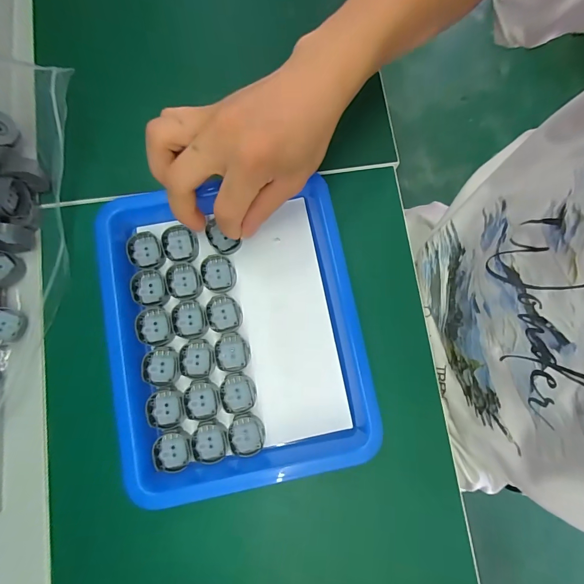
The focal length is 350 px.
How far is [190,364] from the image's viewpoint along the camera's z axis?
0.256 metres

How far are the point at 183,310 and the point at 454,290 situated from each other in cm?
23.7

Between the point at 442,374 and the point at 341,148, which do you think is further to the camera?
the point at 442,374

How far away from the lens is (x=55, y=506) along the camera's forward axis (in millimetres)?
251

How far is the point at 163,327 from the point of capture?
0.260 meters

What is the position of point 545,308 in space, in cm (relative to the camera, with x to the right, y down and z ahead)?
(16.6, 1.1, 22.8)

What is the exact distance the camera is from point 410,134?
1.125 m

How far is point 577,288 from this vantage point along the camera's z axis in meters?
0.205

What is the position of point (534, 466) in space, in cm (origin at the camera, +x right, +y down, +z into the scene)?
(16.8, 12.1, 24.1)

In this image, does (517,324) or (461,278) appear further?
(461,278)

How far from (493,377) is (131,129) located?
73.0 cm

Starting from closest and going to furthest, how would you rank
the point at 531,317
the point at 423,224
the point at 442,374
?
the point at 531,317 → the point at 442,374 → the point at 423,224

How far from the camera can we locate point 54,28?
1.679 feet

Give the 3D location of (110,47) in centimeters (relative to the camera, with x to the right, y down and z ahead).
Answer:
(-28.7, -38.6, 55.1)

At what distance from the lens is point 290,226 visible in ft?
0.920

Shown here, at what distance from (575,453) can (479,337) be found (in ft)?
0.320

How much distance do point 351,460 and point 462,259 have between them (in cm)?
20.0

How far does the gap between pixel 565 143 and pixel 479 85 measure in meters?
1.056

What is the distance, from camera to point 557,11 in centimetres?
23.6

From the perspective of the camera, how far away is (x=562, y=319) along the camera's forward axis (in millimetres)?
219

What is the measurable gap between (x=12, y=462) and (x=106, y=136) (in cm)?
62.2

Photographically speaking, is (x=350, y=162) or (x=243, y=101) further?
(x=350, y=162)

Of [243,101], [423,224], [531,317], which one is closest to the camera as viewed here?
[243,101]
